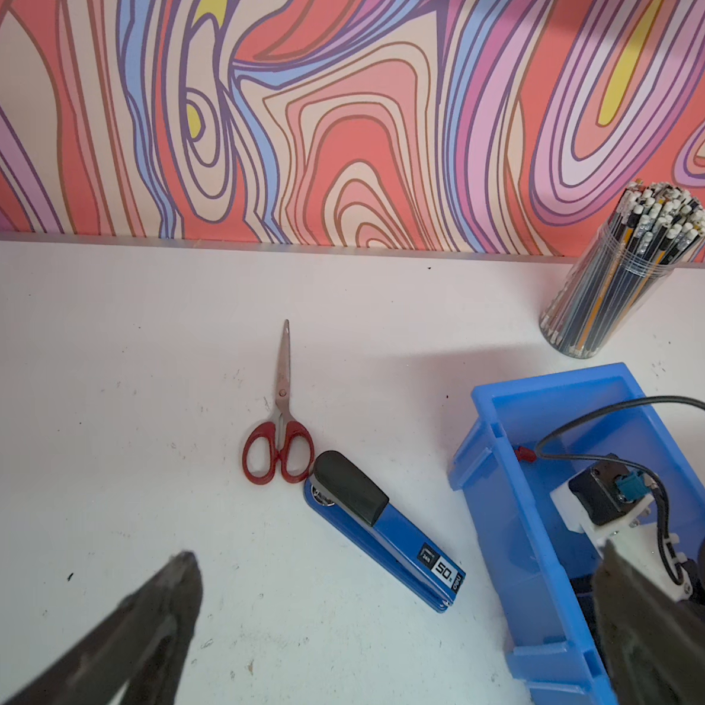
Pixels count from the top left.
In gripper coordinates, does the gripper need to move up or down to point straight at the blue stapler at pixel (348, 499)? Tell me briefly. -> The gripper should go down.
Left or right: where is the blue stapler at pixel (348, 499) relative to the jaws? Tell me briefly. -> Left.
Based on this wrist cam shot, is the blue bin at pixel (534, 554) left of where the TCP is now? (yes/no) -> no
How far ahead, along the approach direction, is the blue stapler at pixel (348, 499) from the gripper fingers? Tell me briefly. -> Roughly 16.0 cm.
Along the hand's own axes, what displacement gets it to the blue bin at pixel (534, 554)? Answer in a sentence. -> It's 9.3 cm to the right, 14.1 cm down and 11.3 cm forward in the gripper's frame.
